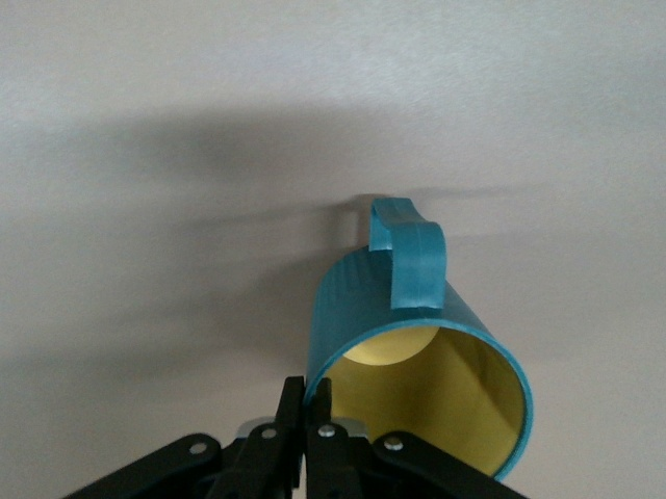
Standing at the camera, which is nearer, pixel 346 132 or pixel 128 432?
pixel 346 132

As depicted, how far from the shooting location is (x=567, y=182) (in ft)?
0.668

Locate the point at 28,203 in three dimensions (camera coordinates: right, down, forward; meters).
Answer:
(-0.154, -0.024, 0.200)

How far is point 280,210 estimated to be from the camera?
205 millimetres

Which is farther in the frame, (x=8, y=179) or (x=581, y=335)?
(x=581, y=335)

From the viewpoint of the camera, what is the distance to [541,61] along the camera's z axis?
0.184m

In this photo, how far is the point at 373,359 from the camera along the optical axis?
221 millimetres

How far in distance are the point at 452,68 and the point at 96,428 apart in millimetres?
289

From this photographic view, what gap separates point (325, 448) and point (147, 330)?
0.516 ft

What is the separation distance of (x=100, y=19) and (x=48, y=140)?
0.062 m

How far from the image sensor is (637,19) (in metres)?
0.179

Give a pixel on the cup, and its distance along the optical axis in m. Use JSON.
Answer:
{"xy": [416, 343], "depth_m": 0.216}

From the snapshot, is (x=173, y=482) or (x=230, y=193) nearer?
(x=173, y=482)

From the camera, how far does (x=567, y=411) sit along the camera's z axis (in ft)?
0.835

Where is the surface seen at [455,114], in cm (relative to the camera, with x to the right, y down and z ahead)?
(5.7, -6.5, 19.1)

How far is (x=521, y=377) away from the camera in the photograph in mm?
131

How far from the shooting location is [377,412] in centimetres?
19.4

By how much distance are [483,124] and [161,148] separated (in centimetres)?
15.5
